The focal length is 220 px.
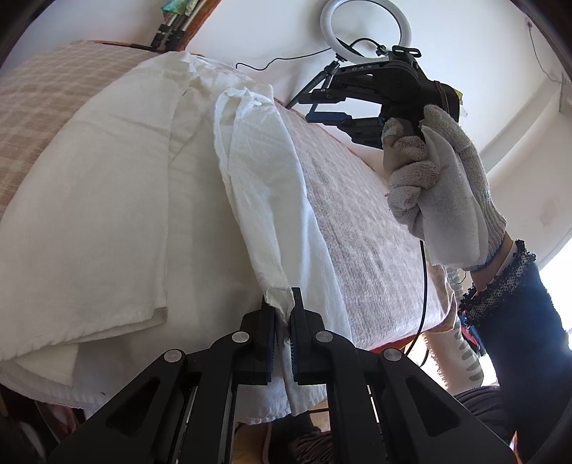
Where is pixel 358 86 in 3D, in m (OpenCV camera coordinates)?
(0.078, -0.152, 0.175)

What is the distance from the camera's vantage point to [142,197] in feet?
0.35

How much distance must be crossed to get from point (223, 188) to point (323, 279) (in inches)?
4.13

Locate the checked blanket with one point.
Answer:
(43,106)

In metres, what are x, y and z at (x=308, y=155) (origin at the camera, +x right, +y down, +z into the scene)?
(0.047, -0.138, 0.356)

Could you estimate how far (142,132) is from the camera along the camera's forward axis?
0.424 feet

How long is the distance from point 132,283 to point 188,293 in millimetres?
30

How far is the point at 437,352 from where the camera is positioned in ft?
1.68

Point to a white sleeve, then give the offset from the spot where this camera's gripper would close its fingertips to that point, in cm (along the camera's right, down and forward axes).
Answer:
(264, 200), offset (-1.3, -6.2, 3.2)

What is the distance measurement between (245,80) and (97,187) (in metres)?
0.45

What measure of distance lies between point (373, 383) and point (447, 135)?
179 mm

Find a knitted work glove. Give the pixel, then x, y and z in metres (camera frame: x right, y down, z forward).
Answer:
[439,178], at (0.116, -0.042, 0.127)

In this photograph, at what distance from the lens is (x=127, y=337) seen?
0.228 feet

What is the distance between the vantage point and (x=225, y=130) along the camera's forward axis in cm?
18.7

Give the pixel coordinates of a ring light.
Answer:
(364, 29)

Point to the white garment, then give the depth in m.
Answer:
(107, 214), 0.088 m

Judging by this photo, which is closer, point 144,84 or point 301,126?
point 144,84

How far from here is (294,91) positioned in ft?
1.82

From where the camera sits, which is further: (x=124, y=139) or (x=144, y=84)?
(x=144, y=84)

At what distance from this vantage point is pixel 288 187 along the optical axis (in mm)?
180

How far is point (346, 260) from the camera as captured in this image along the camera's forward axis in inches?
8.89

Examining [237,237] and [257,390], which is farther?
[237,237]
